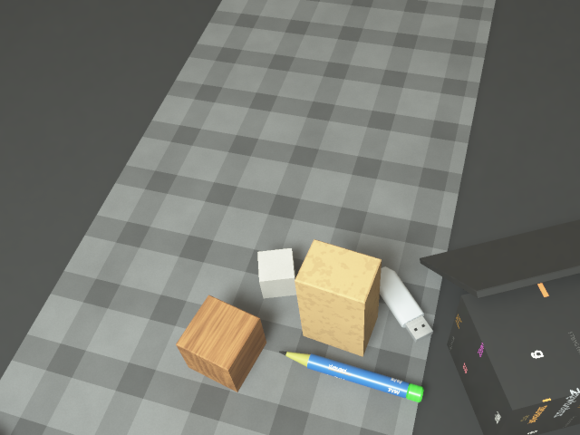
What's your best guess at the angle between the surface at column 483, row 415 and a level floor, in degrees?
90°

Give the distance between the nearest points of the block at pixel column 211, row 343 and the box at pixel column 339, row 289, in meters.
0.023 m

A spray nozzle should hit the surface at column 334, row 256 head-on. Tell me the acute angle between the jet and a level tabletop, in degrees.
90°

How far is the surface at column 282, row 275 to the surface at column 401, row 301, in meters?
0.074 m

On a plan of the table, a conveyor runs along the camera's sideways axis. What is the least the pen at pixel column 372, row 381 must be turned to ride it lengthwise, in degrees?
20°

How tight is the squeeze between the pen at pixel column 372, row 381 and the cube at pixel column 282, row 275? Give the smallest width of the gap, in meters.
0.039 m

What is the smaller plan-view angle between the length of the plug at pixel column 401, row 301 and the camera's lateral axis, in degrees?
64°

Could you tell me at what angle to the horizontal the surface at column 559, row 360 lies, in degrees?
0°

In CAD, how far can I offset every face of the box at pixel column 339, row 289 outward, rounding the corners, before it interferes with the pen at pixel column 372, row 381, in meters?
0.009 m

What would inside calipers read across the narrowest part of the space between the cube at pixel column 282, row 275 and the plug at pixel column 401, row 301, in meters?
0.049 m

